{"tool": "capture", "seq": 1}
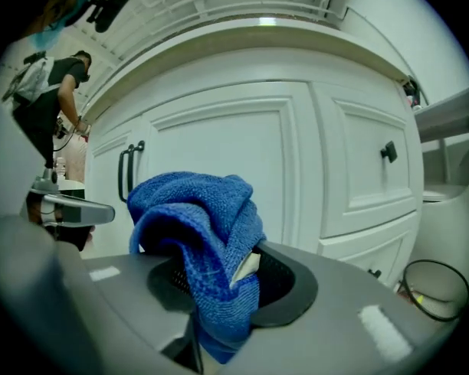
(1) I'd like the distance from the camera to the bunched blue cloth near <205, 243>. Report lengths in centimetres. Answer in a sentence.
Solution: It's roughly 6.5cm from the lens.
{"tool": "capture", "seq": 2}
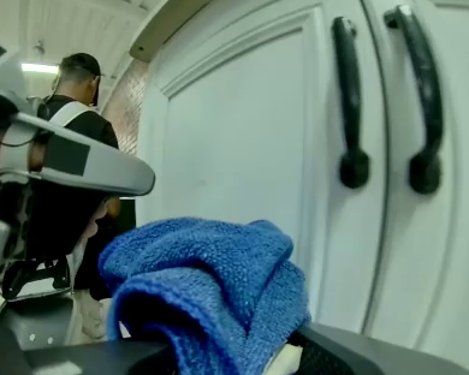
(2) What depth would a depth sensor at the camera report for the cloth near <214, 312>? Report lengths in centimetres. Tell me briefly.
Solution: 5.6cm.
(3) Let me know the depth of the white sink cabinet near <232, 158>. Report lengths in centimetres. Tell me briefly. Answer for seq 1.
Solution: Around 14.6cm.
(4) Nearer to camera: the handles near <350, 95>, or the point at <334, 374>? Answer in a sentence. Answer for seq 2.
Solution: The point at <334, 374> is the nearer one.
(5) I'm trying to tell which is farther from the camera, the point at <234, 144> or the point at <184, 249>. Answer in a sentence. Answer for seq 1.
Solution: I think the point at <234, 144>.
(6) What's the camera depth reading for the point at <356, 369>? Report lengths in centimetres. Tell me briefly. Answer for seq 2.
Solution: 3.3cm or so.
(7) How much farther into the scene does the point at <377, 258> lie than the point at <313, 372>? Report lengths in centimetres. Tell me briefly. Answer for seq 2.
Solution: Estimated 2.8cm.
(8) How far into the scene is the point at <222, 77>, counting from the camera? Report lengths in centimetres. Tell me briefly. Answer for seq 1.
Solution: Around 13.7cm.
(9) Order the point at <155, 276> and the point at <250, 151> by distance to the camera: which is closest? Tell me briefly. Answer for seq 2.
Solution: The point at <155, 276>.
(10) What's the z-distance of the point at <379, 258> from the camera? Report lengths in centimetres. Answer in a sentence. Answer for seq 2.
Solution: The camera is 7.7cm from the point at <379, 258>.
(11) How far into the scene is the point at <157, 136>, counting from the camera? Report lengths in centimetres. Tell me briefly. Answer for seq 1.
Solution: Approximately 16.5cm.
